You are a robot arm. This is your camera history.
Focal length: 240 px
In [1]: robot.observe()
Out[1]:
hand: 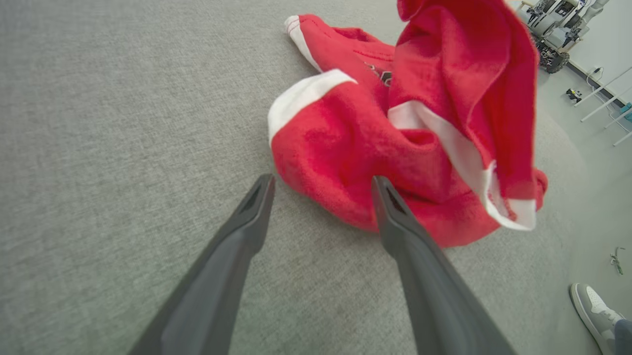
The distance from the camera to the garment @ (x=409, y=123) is 10.9 cm.
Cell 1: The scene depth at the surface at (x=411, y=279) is 6.9 cm.
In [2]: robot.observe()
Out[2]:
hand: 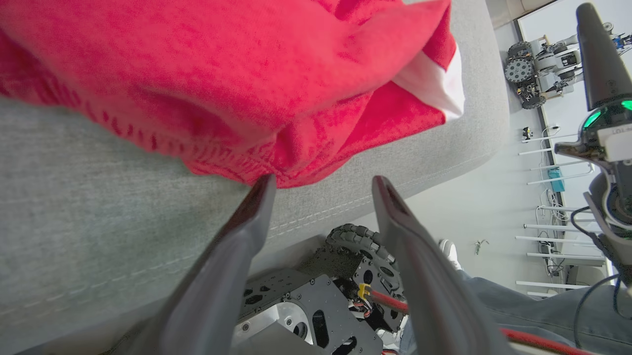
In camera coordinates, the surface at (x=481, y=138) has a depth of 34.5 cm.
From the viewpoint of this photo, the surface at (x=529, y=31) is 274.4 cm away.
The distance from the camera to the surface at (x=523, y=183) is 188.3 cm.
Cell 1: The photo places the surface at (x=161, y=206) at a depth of 10.0 cm.
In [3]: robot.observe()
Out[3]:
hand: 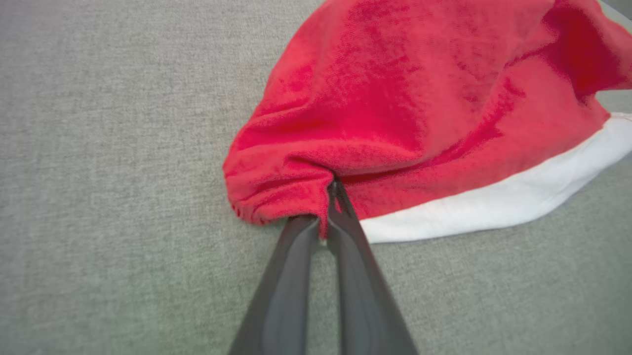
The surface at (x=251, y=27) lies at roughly 15.3 cm from the camera.
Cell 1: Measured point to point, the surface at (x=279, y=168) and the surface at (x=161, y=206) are 5.2 cm apart.
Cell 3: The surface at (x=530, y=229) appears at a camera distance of 12.3 cm.
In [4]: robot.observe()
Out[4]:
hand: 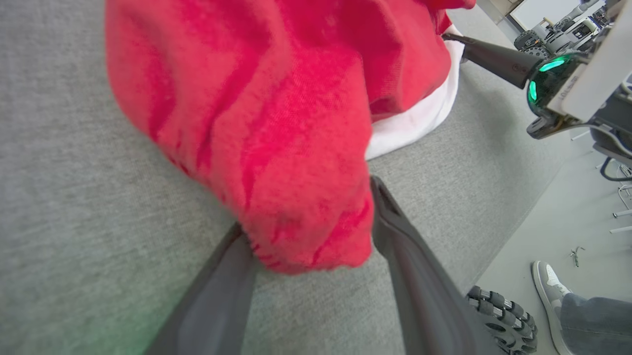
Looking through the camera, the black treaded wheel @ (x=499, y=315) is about 35.2 cm away.
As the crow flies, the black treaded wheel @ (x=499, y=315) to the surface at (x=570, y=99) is 36.0 cm.
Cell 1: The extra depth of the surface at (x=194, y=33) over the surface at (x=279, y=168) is 6.6 cm.
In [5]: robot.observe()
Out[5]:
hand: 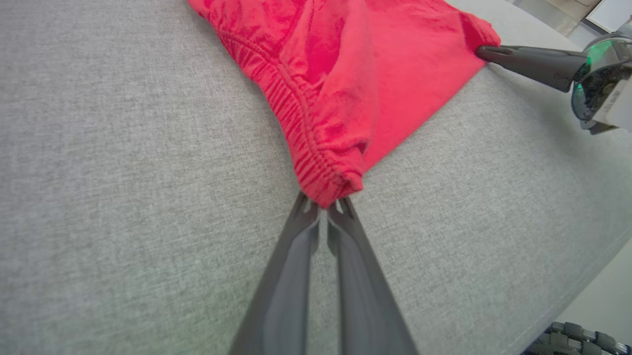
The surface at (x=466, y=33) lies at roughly 22.1 cm from the camera.
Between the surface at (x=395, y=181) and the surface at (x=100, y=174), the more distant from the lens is the surface at (x=395, y=181).
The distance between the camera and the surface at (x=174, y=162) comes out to 10.6 cm.
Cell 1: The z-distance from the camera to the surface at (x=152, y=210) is 9.8 cm.
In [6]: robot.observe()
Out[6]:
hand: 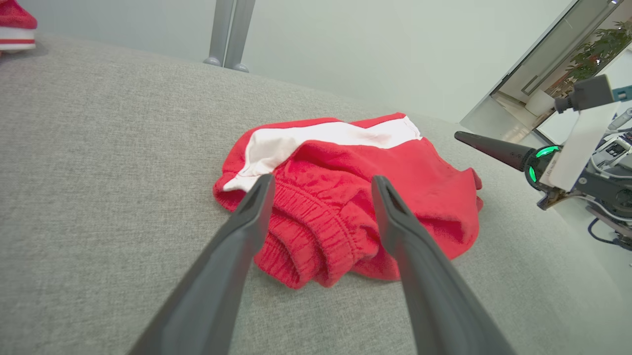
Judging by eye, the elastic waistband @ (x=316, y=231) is 12.8 cm from the camera.
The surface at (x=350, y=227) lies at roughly 13.5 cm from the camera.
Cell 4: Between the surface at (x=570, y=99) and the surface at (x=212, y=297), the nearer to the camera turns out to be the surface at (x=212, y=297).
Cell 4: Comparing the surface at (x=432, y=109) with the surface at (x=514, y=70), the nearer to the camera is the surface at (x=432, y=109).
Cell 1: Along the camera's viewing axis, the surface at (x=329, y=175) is 10.6 cm out.
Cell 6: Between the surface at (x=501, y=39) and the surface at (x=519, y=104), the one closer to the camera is the surface at (x=501, y=39).
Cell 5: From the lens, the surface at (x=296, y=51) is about 11.8 cm away.
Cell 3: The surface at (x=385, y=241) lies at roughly 11.1 cm from the camera.
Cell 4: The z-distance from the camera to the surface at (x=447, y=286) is 6.2 cm.
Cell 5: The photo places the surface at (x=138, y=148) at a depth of 10.5 cm.
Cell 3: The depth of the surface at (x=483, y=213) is 11.9 cm.
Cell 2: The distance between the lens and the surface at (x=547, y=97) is 221.4 cm.
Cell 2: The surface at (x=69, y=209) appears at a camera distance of 7.7 cm.
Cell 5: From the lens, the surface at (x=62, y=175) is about 9.3 cm away.
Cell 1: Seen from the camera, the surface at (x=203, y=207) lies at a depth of 10.5 cm.
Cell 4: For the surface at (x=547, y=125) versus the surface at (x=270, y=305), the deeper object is the surface at (x=547, y=125).
